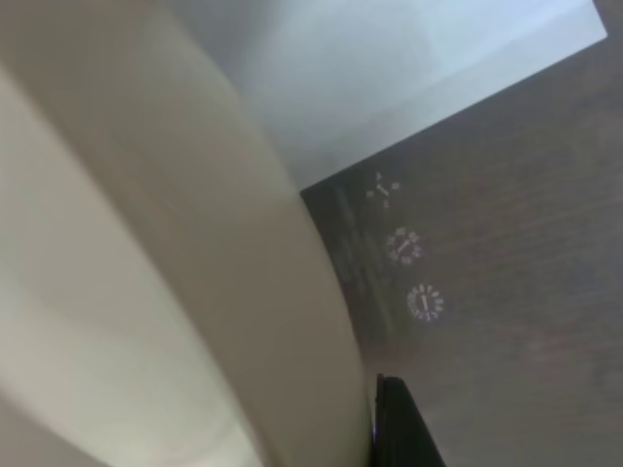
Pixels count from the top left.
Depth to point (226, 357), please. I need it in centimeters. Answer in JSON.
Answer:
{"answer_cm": 6.2}
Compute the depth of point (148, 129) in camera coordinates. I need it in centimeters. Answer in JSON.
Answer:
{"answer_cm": 6.5}
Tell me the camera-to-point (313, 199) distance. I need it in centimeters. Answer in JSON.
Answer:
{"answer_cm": 15.5}
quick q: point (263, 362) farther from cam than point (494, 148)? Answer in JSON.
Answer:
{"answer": false}
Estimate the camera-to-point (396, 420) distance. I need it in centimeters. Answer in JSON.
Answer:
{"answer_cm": 7.7}
